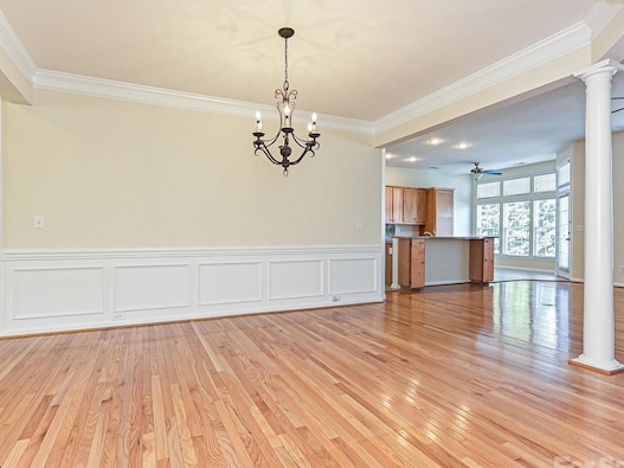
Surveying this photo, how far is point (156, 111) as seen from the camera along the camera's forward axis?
172 inches

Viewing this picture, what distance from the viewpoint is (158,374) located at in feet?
9.09

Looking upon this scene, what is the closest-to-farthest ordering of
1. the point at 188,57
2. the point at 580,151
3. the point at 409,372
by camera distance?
the point at 409,372
the point at 188,57
the point at 580,151

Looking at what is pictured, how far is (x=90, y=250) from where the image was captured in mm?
4016

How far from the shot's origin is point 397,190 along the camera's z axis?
10.0 metres

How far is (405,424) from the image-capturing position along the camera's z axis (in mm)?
2097

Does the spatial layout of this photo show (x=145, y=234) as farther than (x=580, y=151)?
No

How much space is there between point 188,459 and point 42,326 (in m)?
3.08

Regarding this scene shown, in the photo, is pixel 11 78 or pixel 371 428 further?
pixel 11 78

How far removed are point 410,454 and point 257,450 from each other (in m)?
0.75

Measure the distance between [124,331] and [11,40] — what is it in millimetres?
2883

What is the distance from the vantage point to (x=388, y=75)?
3.99 m

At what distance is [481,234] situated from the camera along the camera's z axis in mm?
11728

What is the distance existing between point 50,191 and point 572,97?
660cm

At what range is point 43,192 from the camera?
383 centimetres

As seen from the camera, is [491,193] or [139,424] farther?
[491,193]

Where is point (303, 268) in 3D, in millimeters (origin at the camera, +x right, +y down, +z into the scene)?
(-125, 486, 5228)

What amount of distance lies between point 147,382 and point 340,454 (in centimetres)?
157

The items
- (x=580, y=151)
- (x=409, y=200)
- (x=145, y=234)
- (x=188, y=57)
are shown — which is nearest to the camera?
(x=188, y=57)

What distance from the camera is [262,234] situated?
16.3ft

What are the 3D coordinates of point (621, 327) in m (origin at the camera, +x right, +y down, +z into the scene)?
(3.48, 1.06, 4.32)

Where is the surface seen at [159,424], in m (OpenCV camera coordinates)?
(-0.86, 1.07, 2.04)

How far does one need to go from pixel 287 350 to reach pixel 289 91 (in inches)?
114
